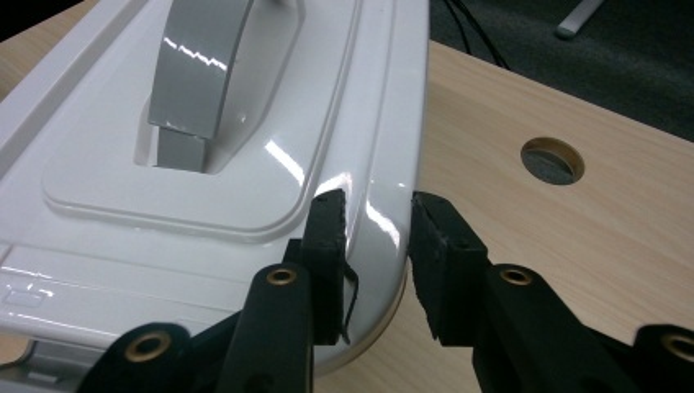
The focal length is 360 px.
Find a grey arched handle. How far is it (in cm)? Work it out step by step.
Location: (205, 22)
Edges: (156, 70), (224, 88)
Span in pixels = √((224 - 156)² + (88 - 70)²) = 70 px
True span ≈ 2.1 cm
Depth = focal length × true span / span in pixels = 360 × 2.1 / 70 = 10.8 cm
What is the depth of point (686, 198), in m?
0.268
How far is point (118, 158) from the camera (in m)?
0.118
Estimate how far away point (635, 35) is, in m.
1.407
